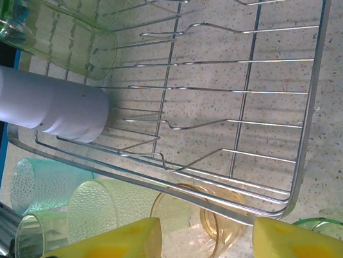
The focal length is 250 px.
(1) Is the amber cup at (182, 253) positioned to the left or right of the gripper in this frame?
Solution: I'd say left.
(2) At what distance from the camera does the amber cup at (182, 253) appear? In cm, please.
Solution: I'd say 23.3 centimetres.
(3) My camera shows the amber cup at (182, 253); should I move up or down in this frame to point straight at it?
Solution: It's down.
